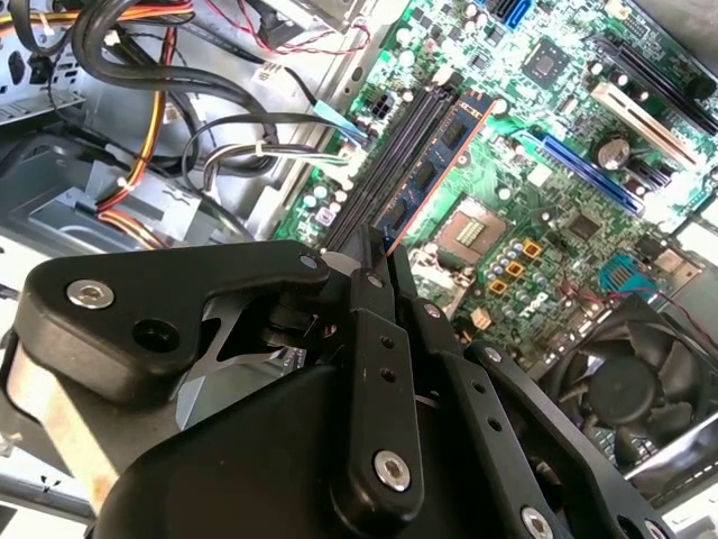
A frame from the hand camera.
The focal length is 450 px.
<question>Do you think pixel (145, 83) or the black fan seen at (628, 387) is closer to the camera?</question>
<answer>pixel (145, 83)</answer>
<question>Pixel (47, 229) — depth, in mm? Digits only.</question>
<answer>225</answer>
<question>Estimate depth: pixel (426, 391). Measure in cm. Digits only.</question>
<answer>9.8</answer>
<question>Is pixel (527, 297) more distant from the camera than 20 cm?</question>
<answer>yes</answer>
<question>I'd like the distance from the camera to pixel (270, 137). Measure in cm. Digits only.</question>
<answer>27.6</answer>
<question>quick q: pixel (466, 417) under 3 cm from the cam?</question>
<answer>no</answer>
